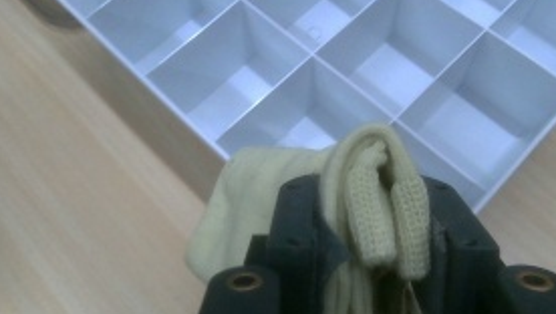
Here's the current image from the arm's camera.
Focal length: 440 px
what depth is the folded yellow cloth seen at x=369, y=204 at
Give it in inches.
Answer:
3.4 in.
Find the depth of the spot at x=168, y=282. Give it in inches.
Answer:
10.7 in.
I'd like the distance from the camera to the spot at x=158, y=21. Give it in inches.
Answer:
12.8 in.
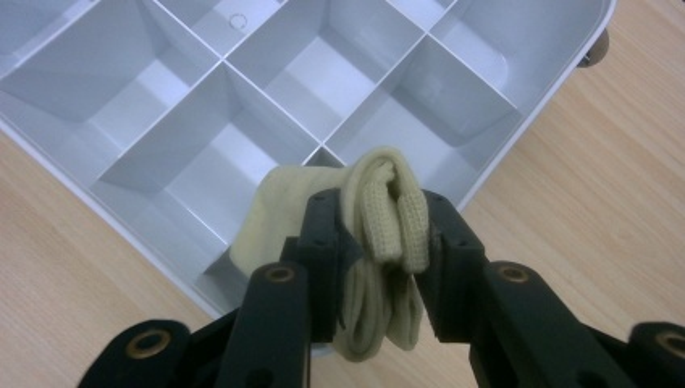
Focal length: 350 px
what depth is the tray seen at x=519, y=49 at
Give it in inches.
Answer:
8.9 in.
Find the depth of the spot at x=168, y=37. Give it in inches.
Answer:
8.1 in.
I'd like the distance from the camera to the spot at x=480, y=23. Give it in inches.
Answer:
9.2 in.
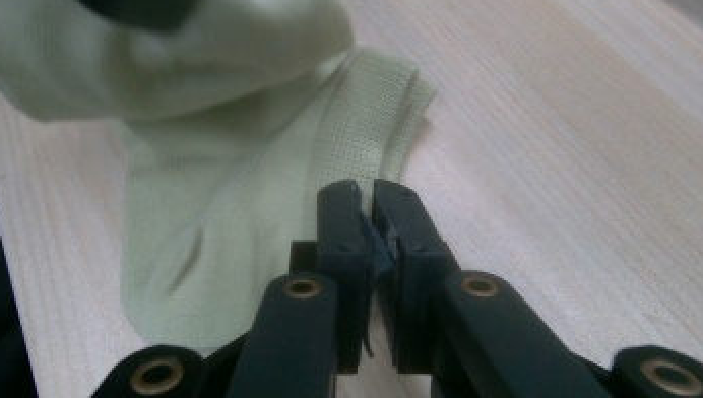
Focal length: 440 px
what depth is the sock seen at x=228, y=195 at
Give it in inches.
Answer:
5.0 in.
Find the depth of the spot at x=297, y=112. Give it in inches.
Answer:
5.3 in.
I'd like the distance from the camera to the spot at x=165, y=291. Give it in inches.
Answer:
4.9 in.
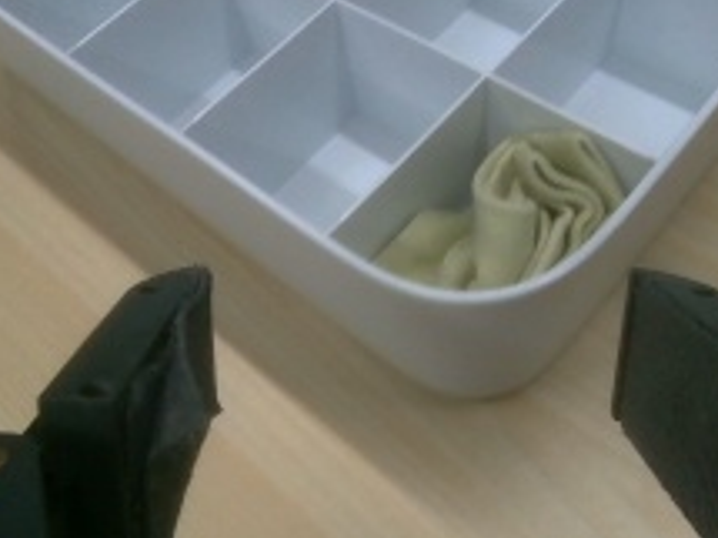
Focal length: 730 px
what depth is the spot at x=359, y=369 at
Give it in inches.
Answer:
9.2 in.
Find the depth of the tray seen at x=145, y=118. Give it in inches.
Answer:
7.6 in.
I'd like the distance from the camera to the spot at x=88, y=532. Give it in inches.
Answer:
2.7 in.
